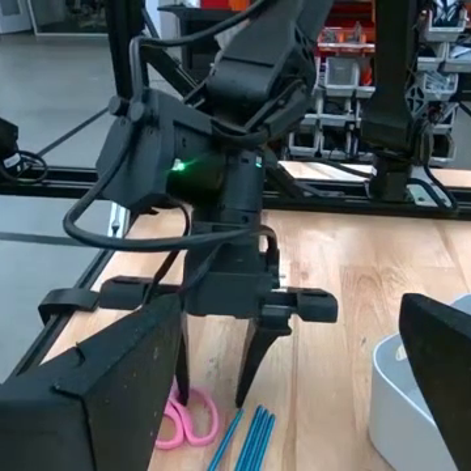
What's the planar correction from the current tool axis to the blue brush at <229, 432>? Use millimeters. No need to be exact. Move 26 millimetres left and 196 millimetres down to align with the blue brush at <229, 432>.
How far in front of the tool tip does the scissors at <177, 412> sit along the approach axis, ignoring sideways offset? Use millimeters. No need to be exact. It's 170 millimetres.
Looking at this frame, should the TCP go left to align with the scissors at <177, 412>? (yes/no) Yes
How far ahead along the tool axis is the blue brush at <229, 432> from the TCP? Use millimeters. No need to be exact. Estimated 154 millimetres.
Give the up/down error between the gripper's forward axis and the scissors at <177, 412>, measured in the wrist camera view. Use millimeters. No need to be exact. 193 millimetres down in the wrist view.
